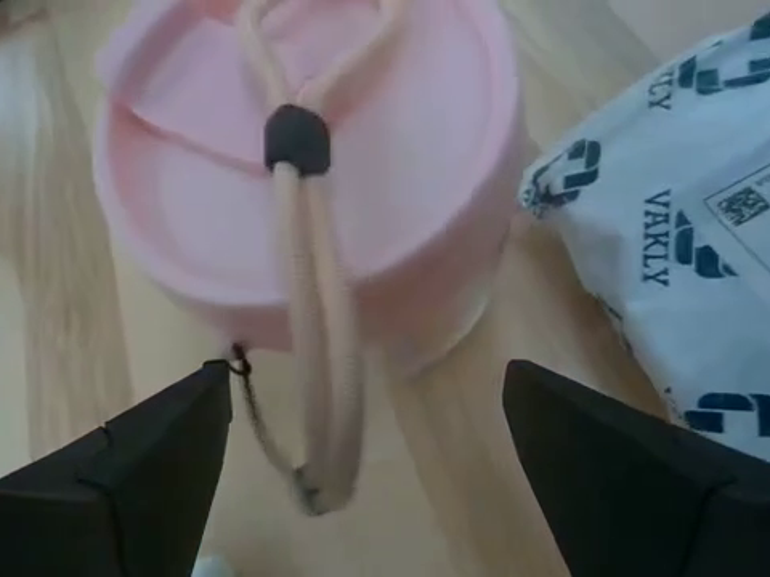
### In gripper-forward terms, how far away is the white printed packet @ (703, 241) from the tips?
Approx. 21 mm.

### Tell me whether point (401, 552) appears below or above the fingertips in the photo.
Below.

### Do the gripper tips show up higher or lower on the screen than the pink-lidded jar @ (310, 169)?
Lower.

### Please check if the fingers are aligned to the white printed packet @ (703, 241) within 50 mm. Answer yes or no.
No.

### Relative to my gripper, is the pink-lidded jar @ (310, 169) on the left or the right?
Left.

